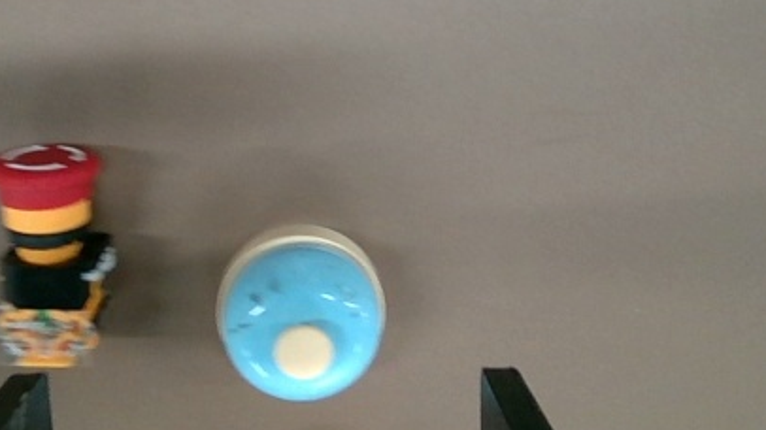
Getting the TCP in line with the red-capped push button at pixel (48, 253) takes 82 mm to the left and 1 mm up.
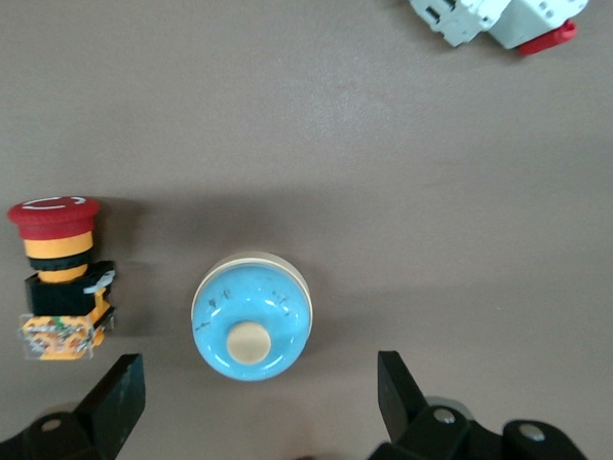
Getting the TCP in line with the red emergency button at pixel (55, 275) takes 98 mm to the left and 28 mm up.
